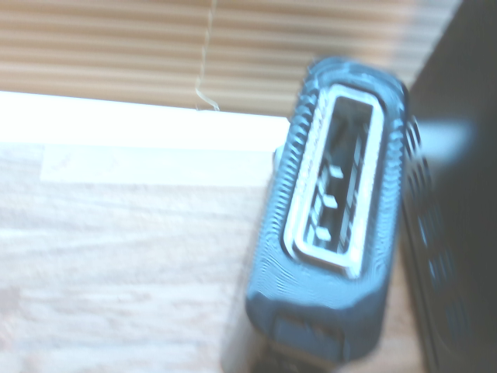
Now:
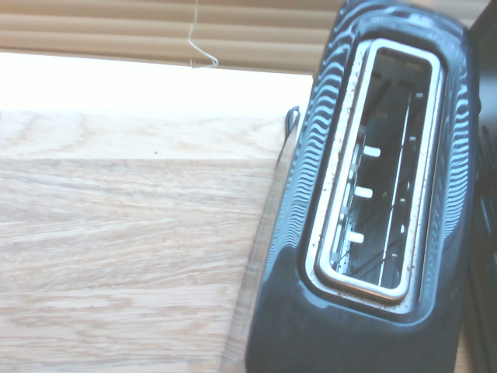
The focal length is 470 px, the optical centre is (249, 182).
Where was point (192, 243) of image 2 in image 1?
[198, 251]
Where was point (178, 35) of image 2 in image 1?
[189, 88]
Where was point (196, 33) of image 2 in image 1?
[202, 85]
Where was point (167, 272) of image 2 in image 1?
[178, 273]
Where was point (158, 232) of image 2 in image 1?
[172, 242]
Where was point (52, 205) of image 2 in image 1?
[87, 219]
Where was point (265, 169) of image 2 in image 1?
[257, 194]
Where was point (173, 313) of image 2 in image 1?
[183, 306]
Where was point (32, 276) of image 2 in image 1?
[71, 274]
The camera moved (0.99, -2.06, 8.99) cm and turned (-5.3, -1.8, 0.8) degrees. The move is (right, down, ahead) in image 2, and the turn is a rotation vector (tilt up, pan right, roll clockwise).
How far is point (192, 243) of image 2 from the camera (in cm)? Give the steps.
In image 1: (198, 251)
Lens distortion: small
Corrected for the turn = (198, 251) rotated by (5.3, 1.8, -0.8) degrees = (214, 208)
Disparity in y = 208 - 243 = -35 px
Pixels from centre = 208 - 182 = 26 px
Depth = (focal length * move down - pixels from centre * move ahead) / disparity = (470 * (-2.06) - 26 * 8.99) / (-35) = (-968.2 - 233.74) / (-35) = -1201.94 / (-35) = 34.3 cm
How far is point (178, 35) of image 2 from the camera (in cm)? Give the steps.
In image 1: (189, 88)
Lens distortion: small
Corrected for the turn = (189, 88) rotated by (5.3, 1.8, -0.8) degrees = (201, 43)
Disparity in x = 201 - 178 = 23 px
Pixels from centre = 201 - 249 = -48 px
Depth = (focal length * move right - pixels from centre * move ahead) / disparity = (470 * 0.99 - (-48) * 8.99) / 23 = (465.3 - (-431.52)) / 23 = 896.82 / 23 = 39.0 cm
